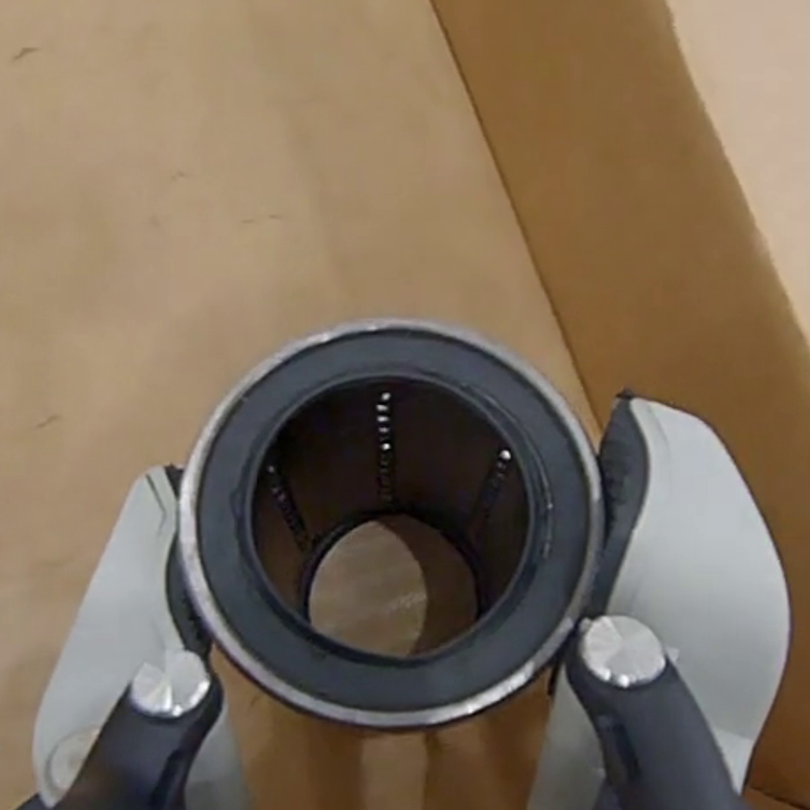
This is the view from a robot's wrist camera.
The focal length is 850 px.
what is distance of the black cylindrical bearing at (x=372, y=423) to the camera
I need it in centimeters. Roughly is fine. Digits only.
12

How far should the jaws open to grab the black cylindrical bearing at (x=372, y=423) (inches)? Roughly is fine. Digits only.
2

